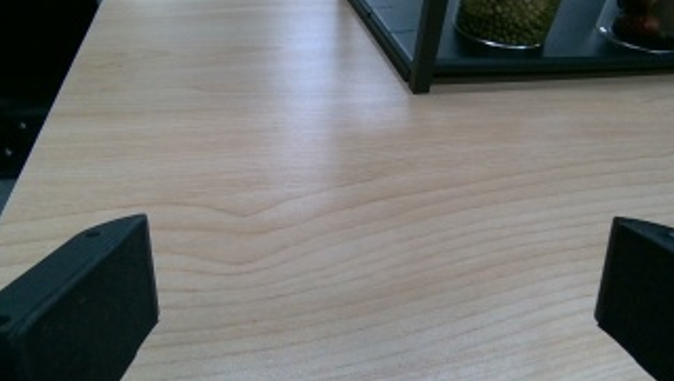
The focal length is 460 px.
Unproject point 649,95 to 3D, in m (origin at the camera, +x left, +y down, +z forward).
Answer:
(-0.191, -0.058, 0.280)

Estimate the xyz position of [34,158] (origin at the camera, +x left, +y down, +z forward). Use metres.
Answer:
(0.135, -0.014, 0.202)

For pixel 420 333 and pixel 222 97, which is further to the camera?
pixel 222 97

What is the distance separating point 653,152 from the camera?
23.1 cm

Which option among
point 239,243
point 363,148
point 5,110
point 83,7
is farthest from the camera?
point 5,110

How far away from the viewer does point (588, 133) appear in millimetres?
242

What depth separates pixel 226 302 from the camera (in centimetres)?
14.9

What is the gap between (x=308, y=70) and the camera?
282 mm

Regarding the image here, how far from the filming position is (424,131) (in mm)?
235

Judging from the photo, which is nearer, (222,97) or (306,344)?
(306,344)

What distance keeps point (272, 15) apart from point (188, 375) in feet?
0.94

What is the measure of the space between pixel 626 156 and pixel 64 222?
0.838 feet

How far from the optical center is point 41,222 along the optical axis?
0.17 meters

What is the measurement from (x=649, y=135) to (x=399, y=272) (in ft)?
0.57

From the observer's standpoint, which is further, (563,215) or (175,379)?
(563,215)

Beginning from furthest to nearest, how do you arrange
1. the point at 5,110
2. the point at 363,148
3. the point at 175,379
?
the point at 5,110 > the point at 363,148 > the point at 175,379

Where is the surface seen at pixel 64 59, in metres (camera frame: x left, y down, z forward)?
(0.739, -0.354, 1.233)

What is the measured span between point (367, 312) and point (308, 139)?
0.10m

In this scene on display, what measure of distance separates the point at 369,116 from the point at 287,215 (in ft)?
0.28

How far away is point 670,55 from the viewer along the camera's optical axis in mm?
301

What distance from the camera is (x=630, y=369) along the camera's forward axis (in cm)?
13.8

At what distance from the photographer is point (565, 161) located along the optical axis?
0.725 feet

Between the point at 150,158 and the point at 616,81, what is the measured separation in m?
0.28
